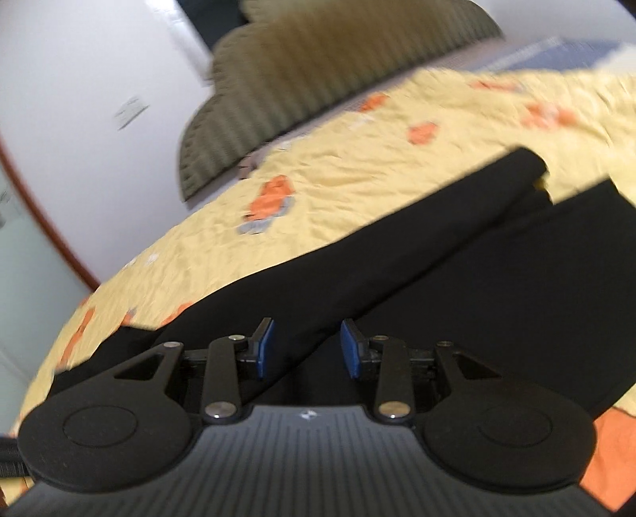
How far back from the lens is the pants at (457, 278)? Report lengths in centimetres.
=> The distance between the lens and the pants at (457, 278) is 16.9 cm.
What distance is the ribbed olive headboard at (310, 68) from the camera at? Report lengths in centimetres.
=> The ribbed olive headboard at (310, 68) sits 112.4 cm from the camera.
How far is the white wall at (88, 80) from the ribbed olive headboard at (310, 68)? Report lengths in centimetres.
=> distance from the white wall at (88, 80) to the ribbed olive headboard at (310, 68) is roughly 110.1 cm
What's the distance to the bedspread at (358, 167) from the camera position? Report lengths in centimetres.
=> The z-distance from the camera to the bedspread at (358, 167) is 38.0 cm.
For this image, determine the depth of the white wall at (88, 80). Report lengths in centimetres.
=> From where the picture was taken, the white wall at (88, 80) is about 93.7 cm away.
From the viewpoint of this shot, is the surface at (225, 181) under 80 cm away?
=> no
What's the range from the camera to the surface at (443, 317)? Report lengths in centimetres.
=> The surface at (443, 317) has a depth from the camera of 15.5 cm.
